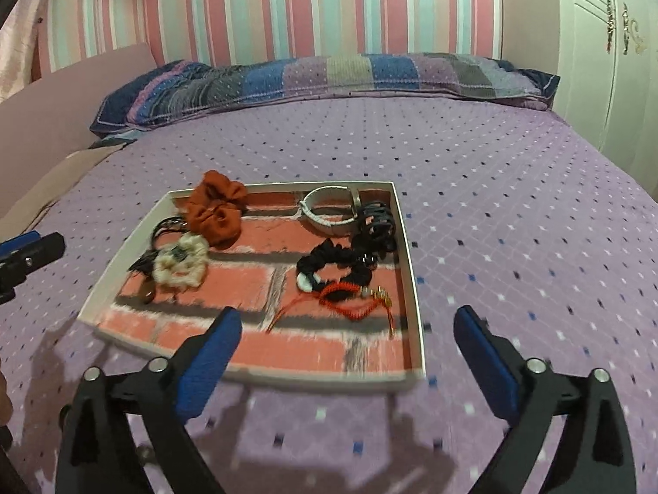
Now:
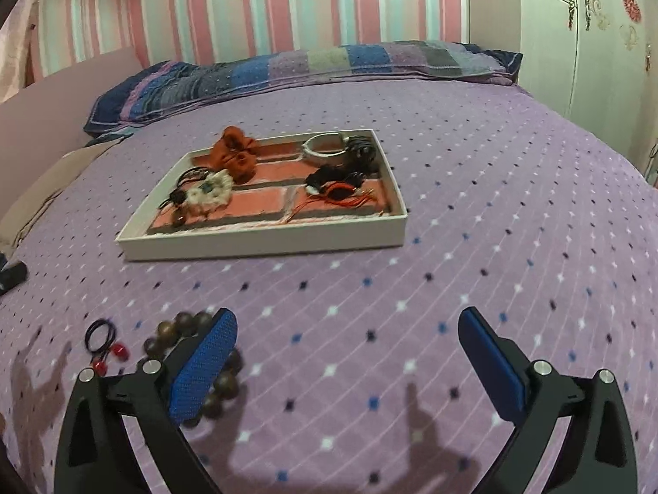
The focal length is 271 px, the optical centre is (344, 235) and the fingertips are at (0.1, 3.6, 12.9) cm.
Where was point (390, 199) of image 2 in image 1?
[406, 310]
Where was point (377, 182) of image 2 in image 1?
[393, 272]
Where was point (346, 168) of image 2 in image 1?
[353, 247]
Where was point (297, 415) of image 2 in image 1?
out of view
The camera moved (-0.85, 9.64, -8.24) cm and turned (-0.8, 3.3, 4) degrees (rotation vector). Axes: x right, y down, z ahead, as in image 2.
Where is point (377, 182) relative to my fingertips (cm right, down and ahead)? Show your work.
Same point in image 1: (393, 272)
Lens distortion: small
With the camera's turn undone = (393, 272) rotated by (0.8, -3.3, -4) degrees = (379, 265)
Shift in y = 265 - 182 = 83 px
Pixels from centre = 265 - 235 = 30 px
Depth = (focal length · move down - pixels from centre · move ahead) / shift = (271 · 9.64 - 30 · (-8.24)) / 83 = (2612.44 - (-247.2)) / 83 = 2859.64 / 83 = 34.5 cm
Right of the camera = (x - centre x) · depth / focal length = (377 - 344) · 34.5 / 271 = 4.2 cm
Down from the camera = (y - centre y) · depth / focal length = (182 - 235) · 34.5 / 271 = -6.7 cm
Offset = (right, down, depth) - fingertips = (4.2, -6.7, 34.5) - (0.1, 3.6, 12.9) = (4.1, -10.3, 21.6) cm
Between the fingers? no
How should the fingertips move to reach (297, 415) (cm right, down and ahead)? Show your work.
Same point in image 1: out of view, so can't triangulate
Depth ≈ 13.9 cm
Right of the camera ≈ -2.9 cm
Down from the camera ≈ 11.2 cm
Offset = (right, down, depth) - fingertips = (-2.9, 11.2, 13.9) - (0.1, 3.6, 12.9) = (-3.0, 7.6, 1.0) cm
Between the fingers? no
